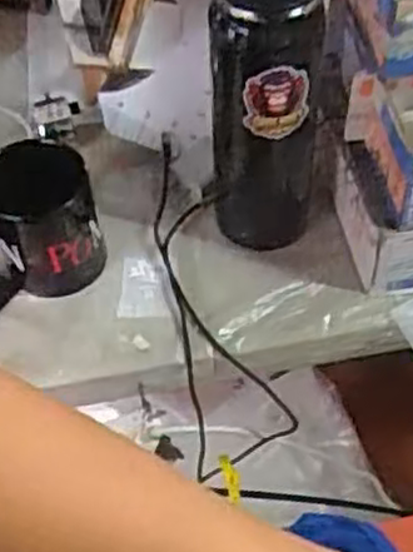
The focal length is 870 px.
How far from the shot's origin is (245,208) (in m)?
0.77

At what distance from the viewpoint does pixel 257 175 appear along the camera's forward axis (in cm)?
73.5

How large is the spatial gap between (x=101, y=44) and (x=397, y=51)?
33.5cm

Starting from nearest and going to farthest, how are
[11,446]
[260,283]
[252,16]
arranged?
[11,446]
[252,16]
[260,283]

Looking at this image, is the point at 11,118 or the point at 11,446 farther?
the point at 11,118

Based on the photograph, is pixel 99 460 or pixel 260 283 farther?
pixel 260 283

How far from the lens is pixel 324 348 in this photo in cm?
70.0

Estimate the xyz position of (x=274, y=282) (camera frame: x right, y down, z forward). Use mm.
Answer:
(56, 5, 712)

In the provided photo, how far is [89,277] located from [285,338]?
16.8 cm

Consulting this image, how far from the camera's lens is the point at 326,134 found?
726 millimetres

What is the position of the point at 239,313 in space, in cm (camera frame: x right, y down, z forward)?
(2.7, 3.0, 69.1)

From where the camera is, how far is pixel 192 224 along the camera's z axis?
77.0 cm

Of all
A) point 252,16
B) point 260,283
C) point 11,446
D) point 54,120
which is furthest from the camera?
point 54,120

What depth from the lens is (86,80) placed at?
2.757ft

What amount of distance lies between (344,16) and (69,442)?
0.47m

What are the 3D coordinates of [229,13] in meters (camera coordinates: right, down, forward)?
(0.015, -0.166, 0.562)

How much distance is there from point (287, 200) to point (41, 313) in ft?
0.76

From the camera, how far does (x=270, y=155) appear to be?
71.1cm

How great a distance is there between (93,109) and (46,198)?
0.20 metres

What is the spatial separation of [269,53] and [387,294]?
0.22 meters

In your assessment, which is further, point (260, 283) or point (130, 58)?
point (130, 58)

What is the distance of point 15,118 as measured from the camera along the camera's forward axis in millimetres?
841

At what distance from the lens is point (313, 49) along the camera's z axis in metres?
0.59
